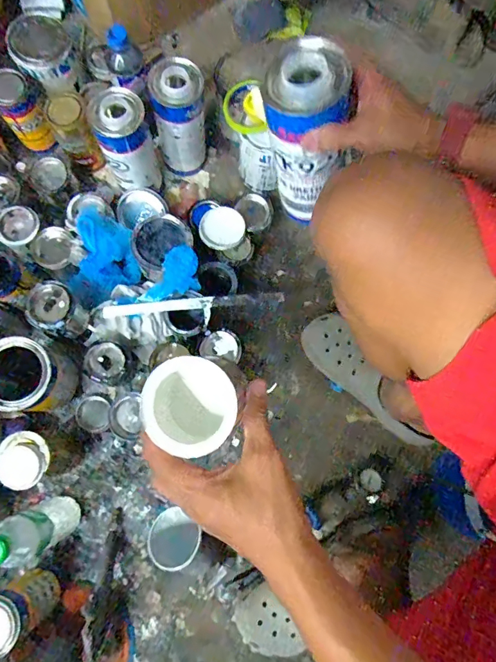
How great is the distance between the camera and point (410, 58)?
992 millimetres

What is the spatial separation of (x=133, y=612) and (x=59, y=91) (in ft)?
2.850

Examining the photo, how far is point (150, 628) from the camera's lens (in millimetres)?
677

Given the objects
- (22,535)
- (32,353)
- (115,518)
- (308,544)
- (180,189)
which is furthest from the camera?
(180,189)

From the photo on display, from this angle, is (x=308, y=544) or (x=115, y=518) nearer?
(x=308, y=544)

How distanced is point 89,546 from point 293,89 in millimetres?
718

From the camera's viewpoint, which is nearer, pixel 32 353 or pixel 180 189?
pixel 32 353

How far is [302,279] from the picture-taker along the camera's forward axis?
79.0cm

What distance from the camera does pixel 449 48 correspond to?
926mm

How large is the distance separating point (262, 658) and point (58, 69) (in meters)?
1.021

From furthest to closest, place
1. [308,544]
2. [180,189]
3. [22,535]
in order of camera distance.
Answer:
[180,189], [22,535], [308,544]

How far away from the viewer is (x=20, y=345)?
0.621 metres

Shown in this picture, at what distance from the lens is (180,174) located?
829 millimetres

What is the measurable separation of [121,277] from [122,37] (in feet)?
1.178

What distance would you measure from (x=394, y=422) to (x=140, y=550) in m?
0.466

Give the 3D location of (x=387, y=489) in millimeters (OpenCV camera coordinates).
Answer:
(228, 259, 699)

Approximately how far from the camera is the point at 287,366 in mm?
777

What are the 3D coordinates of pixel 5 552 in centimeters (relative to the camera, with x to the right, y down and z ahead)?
(-27.9, 25.5, 49.3)

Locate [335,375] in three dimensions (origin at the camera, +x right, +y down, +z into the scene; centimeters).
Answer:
(15.1, 7.8, 74.4)

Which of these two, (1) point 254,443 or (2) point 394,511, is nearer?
(1) point 254,443

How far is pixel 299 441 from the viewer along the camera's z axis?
0.743 metres

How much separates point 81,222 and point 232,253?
0.249 meters

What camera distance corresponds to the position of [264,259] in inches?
30.40
